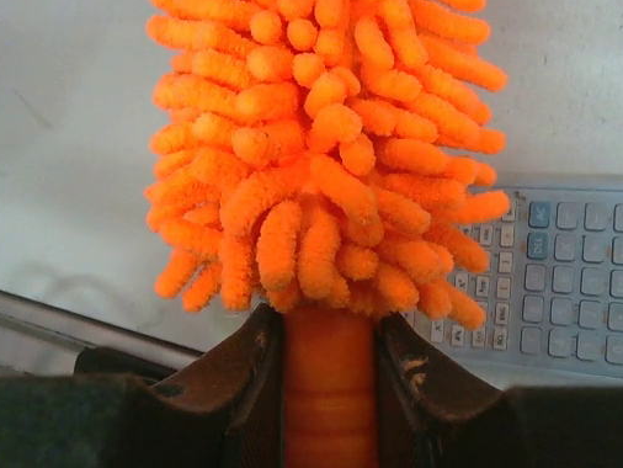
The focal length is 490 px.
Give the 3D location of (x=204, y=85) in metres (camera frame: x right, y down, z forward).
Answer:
(-0.024, -0.033, 0.111)

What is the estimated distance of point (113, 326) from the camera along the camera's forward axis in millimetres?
288

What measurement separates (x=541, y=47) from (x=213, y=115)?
175 mm

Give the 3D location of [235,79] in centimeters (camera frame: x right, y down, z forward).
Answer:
(-1.7, -3.4, 11.1)

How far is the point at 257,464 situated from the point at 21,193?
30.2 centimetres

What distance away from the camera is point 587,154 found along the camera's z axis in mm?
206

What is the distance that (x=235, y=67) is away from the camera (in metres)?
0.111

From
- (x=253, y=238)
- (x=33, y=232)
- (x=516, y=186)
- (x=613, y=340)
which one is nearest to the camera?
(x=253, y=238)

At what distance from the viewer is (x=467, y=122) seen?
11.5cm

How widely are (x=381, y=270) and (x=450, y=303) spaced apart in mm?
20

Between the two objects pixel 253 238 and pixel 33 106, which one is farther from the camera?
pixel 33 106

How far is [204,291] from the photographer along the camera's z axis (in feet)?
0.381

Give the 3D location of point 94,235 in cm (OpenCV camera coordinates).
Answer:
(-12.9, 0.1, 29.6)

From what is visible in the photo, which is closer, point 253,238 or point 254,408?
point 254,408

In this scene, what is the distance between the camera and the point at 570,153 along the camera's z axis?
20.8cm

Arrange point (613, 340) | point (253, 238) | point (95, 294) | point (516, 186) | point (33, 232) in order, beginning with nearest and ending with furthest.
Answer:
point (253, 238) < point (613, 340) < point (516, 186) < point (95, 294) < point (33, 232)

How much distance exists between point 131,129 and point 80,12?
8.8cm

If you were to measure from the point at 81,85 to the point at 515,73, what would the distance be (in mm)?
251

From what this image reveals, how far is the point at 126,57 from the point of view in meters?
0.298

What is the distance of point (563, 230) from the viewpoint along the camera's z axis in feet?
0.633

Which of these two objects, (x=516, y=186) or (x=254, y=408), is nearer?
(x=254, y=408)

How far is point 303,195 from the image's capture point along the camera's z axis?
0.107m
